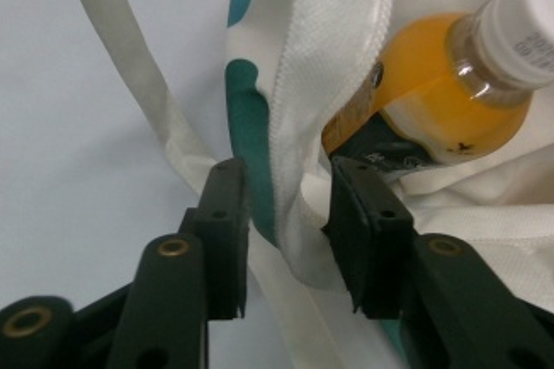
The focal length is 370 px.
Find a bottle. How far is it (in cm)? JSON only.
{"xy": [437, 109], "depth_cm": 12.8}
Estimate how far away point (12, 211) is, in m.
0.212
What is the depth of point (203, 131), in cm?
24.5
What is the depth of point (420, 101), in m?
0.130
